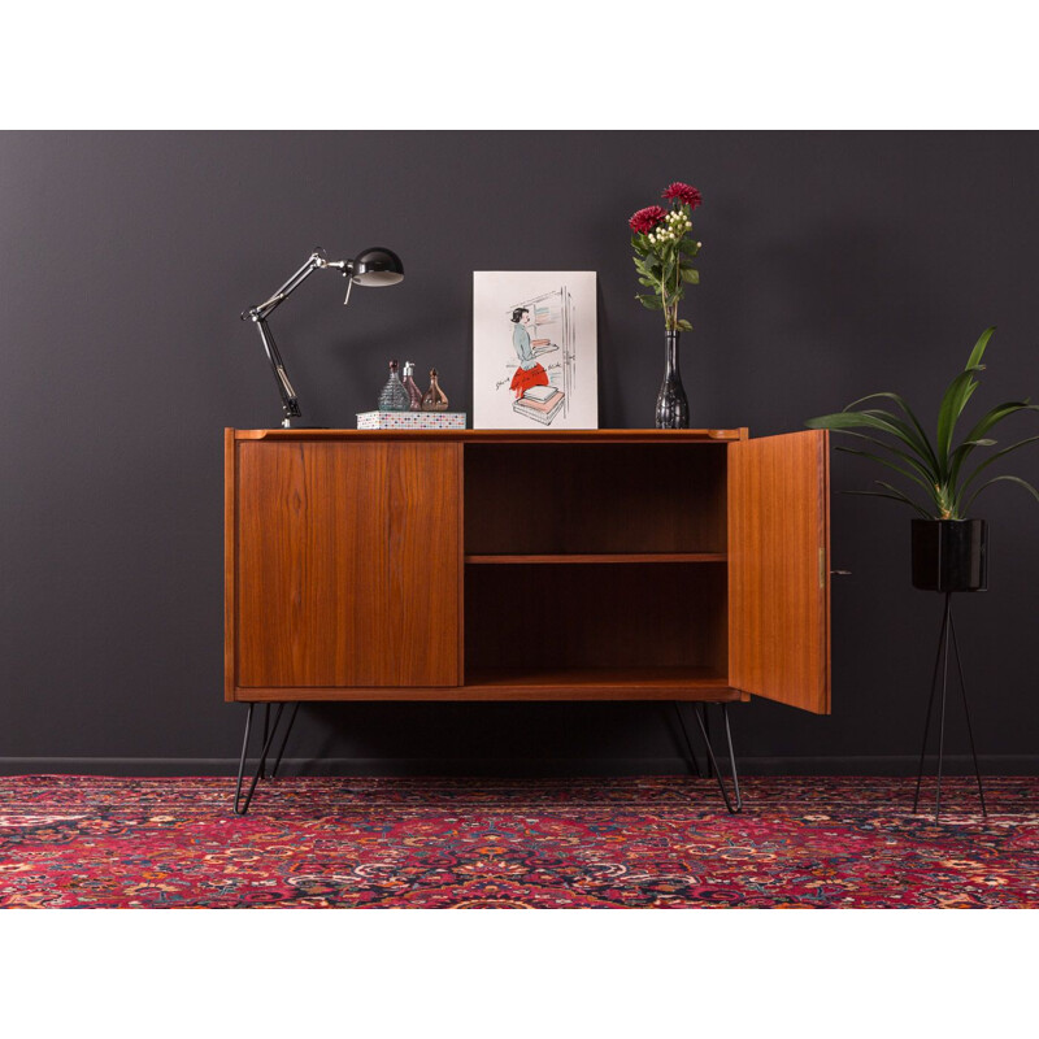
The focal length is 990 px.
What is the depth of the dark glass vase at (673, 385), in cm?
306.4
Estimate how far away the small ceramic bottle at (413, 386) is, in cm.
307.6
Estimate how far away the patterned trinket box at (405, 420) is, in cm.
289.8
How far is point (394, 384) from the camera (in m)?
3.029
